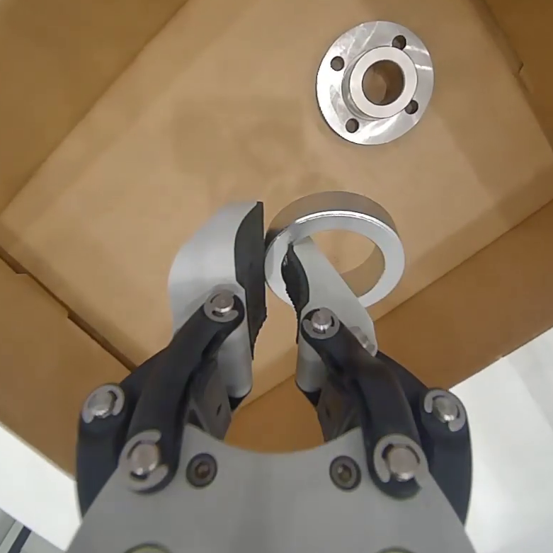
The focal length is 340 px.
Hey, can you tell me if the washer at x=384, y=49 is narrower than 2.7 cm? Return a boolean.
False

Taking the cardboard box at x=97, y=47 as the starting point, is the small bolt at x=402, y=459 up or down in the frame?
Down.

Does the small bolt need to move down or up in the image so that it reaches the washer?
Up.

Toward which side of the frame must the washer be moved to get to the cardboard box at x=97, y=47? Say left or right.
Left.

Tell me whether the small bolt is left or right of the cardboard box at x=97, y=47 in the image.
Right.

